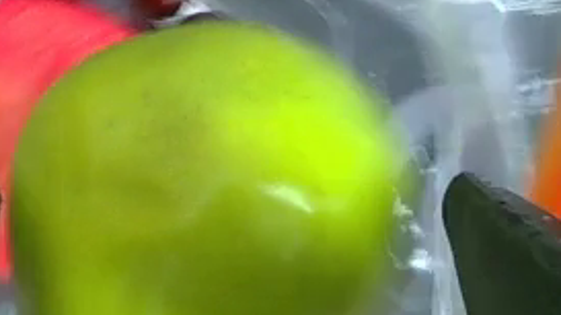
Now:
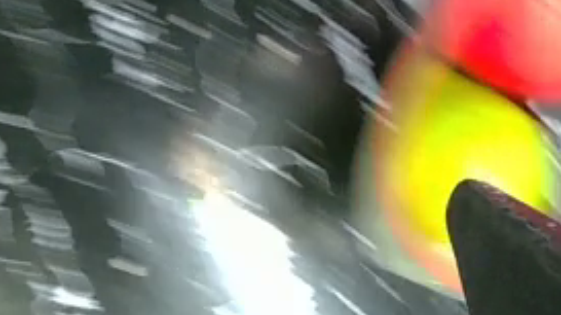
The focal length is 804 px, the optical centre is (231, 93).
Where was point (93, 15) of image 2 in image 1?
out of view
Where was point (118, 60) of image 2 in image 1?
out of view
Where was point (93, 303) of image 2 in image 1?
out of view
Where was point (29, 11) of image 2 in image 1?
out of view
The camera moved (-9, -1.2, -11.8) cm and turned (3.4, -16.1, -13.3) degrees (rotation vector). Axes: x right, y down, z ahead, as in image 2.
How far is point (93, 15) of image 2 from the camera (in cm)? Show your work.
Same point in image 1: out of view, so can't triangulate
Depth by eye ~ 41.3 cm
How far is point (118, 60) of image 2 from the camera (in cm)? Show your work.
Same point in image 1: out of view, so can't triangulate
Depth by eye ~ 41.4 cm
